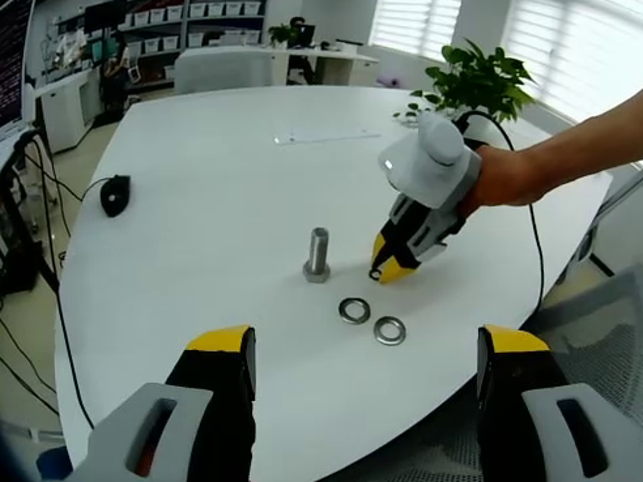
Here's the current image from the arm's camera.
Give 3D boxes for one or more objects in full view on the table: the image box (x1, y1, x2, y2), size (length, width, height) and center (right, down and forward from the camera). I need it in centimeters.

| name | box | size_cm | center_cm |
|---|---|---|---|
| silver metal bolt | [303, 227, 331, 283] | [2.8, 1.6, 6.7] | [-0.5, 2.0, 31.5] |

